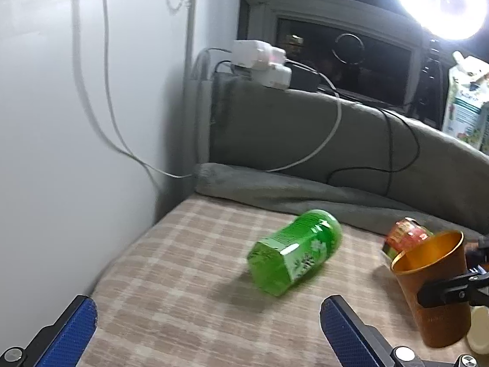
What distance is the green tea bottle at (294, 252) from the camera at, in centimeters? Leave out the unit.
25.8

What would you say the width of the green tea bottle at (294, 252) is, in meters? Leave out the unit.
0.058

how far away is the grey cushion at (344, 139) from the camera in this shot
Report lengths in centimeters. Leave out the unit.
39.4

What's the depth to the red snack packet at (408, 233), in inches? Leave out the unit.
10.9

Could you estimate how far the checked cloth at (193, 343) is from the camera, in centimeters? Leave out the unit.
22.2

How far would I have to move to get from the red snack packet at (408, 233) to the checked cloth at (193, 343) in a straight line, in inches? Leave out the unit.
11.5

